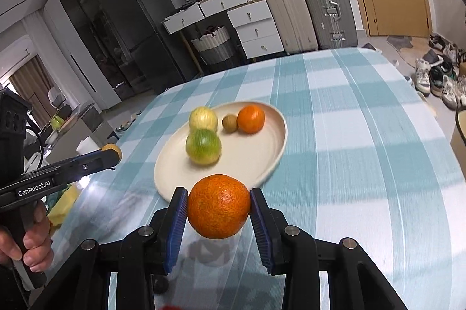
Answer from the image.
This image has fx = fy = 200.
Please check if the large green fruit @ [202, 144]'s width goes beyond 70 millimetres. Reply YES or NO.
NO.

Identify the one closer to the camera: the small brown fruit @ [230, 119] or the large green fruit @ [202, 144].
The large green fruit.

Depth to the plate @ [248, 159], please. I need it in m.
Roughly 0.268 metres.

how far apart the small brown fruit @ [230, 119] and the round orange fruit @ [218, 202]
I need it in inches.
Roughly 8.7 inches.

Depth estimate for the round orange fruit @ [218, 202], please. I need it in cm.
Roughly 10.3 centimetres.

